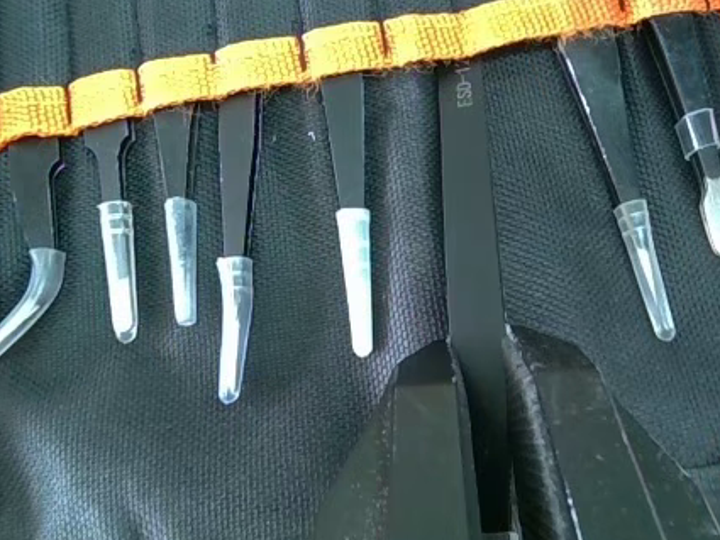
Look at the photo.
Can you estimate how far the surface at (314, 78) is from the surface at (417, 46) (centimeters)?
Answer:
2.1 cm
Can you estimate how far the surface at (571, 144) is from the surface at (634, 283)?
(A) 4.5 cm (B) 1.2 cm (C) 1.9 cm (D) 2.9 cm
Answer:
D
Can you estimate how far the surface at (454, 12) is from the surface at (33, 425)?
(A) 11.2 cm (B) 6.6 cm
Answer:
A
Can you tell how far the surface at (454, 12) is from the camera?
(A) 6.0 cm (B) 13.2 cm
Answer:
B
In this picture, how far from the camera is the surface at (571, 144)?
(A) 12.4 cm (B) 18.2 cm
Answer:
A
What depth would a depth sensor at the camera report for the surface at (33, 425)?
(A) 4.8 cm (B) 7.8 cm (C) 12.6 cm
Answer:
C
